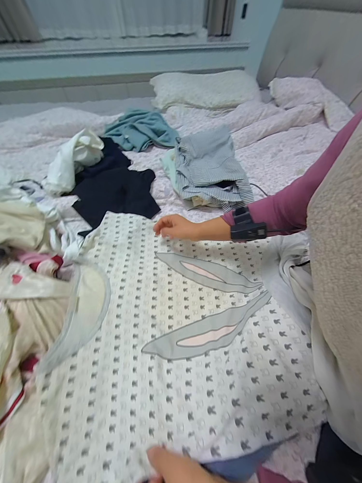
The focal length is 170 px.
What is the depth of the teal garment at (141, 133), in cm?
82.8
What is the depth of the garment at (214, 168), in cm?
60.4
